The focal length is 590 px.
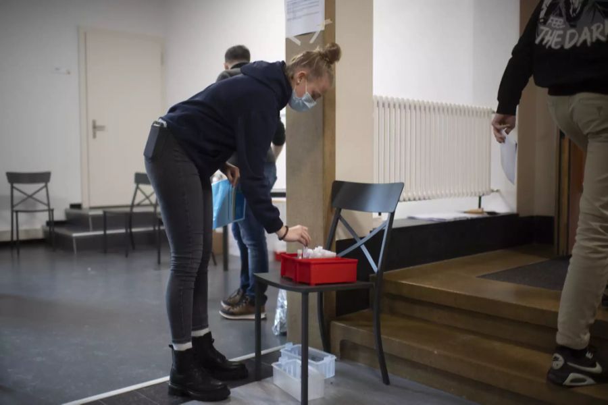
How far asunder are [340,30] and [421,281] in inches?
44.6

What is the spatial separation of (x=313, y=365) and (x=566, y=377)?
87 centimetres

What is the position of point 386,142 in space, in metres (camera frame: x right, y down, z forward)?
(0.42, -0.31, 3.03)

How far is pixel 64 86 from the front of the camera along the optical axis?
6316 millimetres

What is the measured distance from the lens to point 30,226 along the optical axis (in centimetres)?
615

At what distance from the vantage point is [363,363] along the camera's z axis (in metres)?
2.42

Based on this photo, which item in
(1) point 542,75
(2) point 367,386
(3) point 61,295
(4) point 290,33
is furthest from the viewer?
(3) point 61,295

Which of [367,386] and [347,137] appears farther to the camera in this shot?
[347,137]

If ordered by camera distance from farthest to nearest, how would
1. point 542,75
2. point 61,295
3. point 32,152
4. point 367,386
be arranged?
point 32,152, point 61,295, point 367,386, point 542,75

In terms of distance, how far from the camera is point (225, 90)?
1935 mm

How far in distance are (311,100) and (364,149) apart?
0.64 metres

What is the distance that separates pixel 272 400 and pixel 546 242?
7.87 feet

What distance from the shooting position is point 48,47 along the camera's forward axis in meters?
6.20

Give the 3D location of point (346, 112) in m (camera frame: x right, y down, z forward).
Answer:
(0.19, -0.39, 2.56)

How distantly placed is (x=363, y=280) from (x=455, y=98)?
1843mm

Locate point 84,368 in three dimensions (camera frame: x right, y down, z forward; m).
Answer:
(-0.87, 0.66, 2.35)

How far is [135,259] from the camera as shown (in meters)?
5.07

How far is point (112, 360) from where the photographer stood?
2.46 m

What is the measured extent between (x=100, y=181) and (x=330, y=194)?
4689mm

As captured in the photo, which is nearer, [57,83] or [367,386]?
[367,386]

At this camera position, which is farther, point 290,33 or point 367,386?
point 290,33

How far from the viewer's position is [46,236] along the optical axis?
613 centimetres

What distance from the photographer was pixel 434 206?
163 inches
